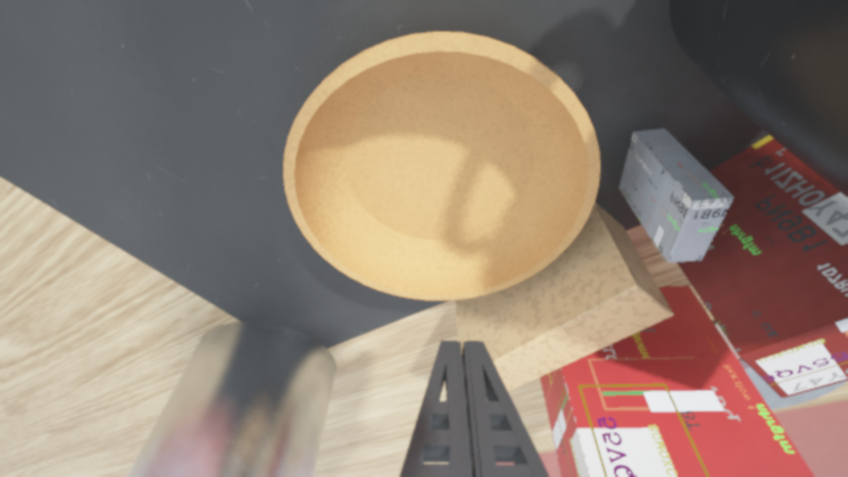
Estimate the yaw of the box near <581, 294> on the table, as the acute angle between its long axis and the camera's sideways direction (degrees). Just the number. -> 51
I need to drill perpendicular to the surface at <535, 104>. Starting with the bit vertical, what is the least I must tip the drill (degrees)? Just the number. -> 43
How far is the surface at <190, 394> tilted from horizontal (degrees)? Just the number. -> 90
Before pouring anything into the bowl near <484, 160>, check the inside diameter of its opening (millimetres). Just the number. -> 116
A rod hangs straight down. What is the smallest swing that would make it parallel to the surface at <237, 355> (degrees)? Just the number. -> 0
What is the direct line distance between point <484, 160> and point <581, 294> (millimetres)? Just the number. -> 72
